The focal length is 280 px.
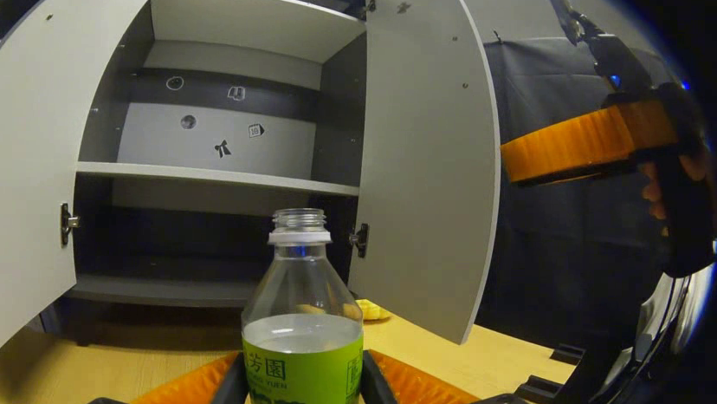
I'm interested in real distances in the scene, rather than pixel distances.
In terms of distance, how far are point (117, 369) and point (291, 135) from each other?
0.706 m

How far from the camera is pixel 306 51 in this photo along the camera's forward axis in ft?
2.198

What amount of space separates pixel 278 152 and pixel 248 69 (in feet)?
0.917

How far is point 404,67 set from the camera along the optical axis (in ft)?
1.351

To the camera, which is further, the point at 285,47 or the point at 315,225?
the point at 285,47

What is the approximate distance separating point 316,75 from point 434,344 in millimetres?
845

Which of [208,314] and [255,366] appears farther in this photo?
[208,314]

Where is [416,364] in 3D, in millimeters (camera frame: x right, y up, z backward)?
(126, -333, -426)

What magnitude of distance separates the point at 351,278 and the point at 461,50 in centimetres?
45.3

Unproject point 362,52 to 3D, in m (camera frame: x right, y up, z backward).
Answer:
(0.027, 0.387, -0.552)

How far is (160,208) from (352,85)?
54.6 cm

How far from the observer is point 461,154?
12.50 inches

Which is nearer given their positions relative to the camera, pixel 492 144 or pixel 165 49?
pixel 492 144

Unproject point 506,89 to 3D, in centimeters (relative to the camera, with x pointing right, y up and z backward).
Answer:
(69.3, 57.5, -103.6)

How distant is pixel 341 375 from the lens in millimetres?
101

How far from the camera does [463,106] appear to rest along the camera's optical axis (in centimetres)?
31.5

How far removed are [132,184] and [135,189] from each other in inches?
0.68

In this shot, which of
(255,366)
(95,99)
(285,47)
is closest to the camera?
(255,366)

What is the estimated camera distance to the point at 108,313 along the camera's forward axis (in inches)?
13.96

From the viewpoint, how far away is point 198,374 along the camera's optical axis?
89 mm

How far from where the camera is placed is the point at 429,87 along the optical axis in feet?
1.197

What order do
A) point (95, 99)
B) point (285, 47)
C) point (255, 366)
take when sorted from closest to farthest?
point (255, 366)
point (95, 99)
point (285, 47)

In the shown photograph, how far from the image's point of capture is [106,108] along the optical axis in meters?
0.325
